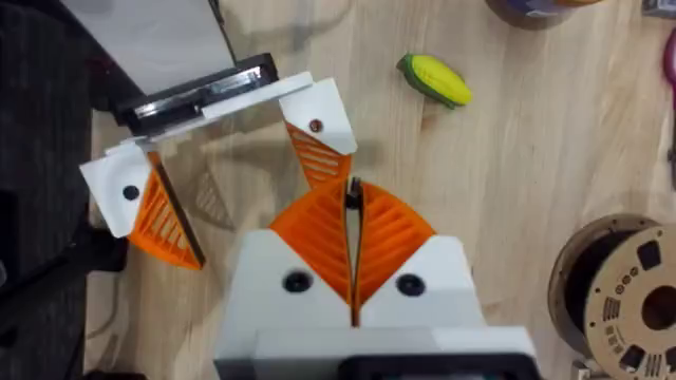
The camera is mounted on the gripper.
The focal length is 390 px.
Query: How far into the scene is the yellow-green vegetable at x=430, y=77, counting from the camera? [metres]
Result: 0.419 metres, roughly.
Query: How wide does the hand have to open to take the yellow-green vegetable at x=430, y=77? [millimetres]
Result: Maybe 36 millimetres.
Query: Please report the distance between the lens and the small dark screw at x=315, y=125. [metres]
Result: Close to 0.267 metres.
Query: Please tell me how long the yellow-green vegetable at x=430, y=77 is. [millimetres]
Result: 90 millimetres, roughly.
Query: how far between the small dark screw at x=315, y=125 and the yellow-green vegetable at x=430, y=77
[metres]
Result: I'd say 0.205 metres.
